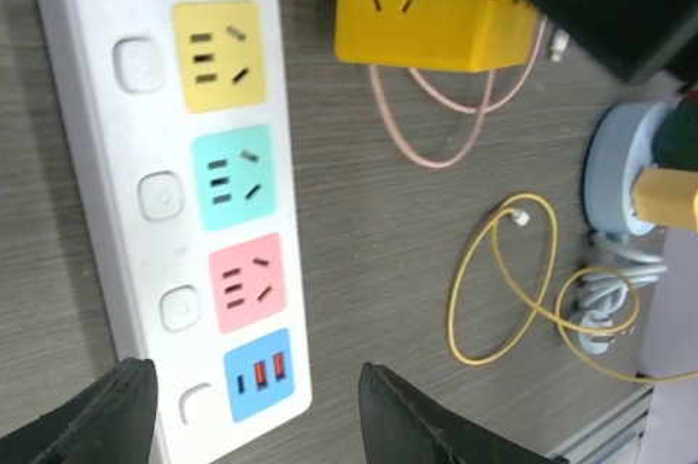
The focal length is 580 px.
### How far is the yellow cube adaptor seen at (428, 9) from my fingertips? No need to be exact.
It's 6 inches.

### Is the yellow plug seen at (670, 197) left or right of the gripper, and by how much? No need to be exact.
For the yellow plug seen at (670, 197): 11 inches right.

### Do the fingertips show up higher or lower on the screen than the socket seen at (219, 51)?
In the picture, the fingertips appear lower than the socket seen at (219, 51).

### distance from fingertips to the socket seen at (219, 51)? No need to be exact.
About 4 inches straight-line.

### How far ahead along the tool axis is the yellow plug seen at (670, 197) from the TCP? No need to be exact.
9 inches or so.

